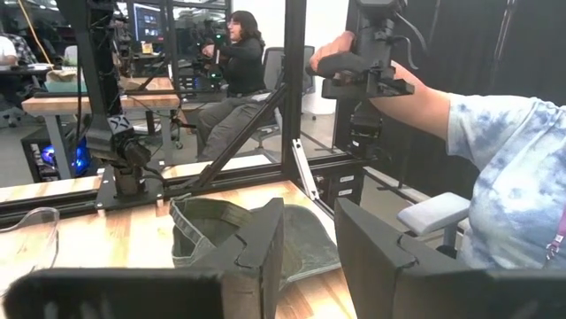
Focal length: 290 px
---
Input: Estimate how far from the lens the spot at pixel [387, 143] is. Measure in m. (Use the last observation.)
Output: approximately 2.701 m
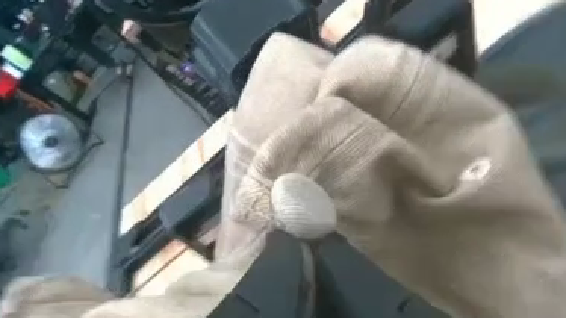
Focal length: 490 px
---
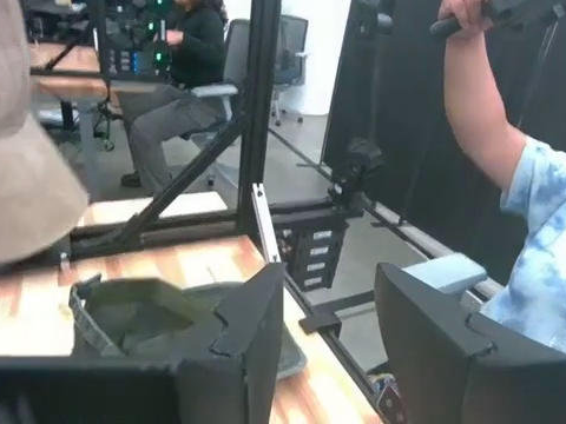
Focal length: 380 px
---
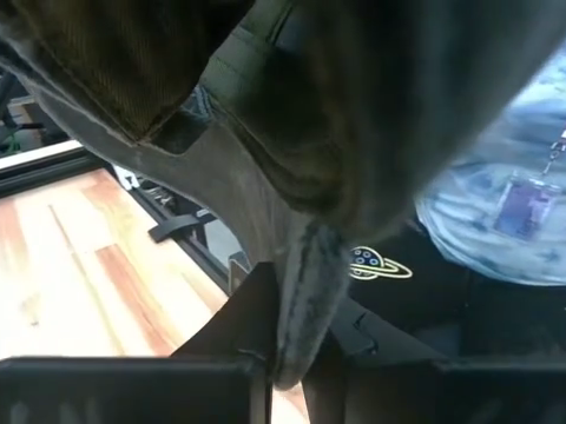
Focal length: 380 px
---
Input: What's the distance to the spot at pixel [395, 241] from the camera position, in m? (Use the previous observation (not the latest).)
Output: approximately 2.424 m
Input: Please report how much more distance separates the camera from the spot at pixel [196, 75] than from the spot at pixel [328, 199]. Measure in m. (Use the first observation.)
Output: approximately 1.742 m
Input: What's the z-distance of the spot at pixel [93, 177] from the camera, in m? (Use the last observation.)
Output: approximately 0.582 m
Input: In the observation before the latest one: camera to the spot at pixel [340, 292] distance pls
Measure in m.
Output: approximately 1.915 m
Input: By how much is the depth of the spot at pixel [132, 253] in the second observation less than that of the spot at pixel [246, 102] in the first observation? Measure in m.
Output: 1.641 m
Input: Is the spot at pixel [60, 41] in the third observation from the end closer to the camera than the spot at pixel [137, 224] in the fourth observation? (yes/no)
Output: no
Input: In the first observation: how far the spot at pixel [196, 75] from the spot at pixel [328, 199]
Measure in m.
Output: approximately 2.155 m
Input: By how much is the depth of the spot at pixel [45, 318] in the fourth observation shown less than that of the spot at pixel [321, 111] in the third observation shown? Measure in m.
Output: 3.615 m
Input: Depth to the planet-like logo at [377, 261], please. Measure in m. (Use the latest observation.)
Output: approximately 0.763 m
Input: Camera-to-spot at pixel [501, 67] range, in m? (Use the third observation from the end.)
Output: approximately 0.422 m
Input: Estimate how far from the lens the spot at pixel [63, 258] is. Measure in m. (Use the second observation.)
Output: approximately 3.441 m
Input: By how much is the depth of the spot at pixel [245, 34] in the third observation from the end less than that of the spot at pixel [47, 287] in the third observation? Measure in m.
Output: 0.349 m
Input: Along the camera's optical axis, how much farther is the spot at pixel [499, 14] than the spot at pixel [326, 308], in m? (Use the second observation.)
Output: approximately 0.434 m
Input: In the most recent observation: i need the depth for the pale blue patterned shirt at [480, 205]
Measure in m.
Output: approximately 0.689 m
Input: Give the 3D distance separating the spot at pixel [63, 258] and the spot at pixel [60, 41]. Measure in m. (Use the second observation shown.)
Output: approximately 1.955 m
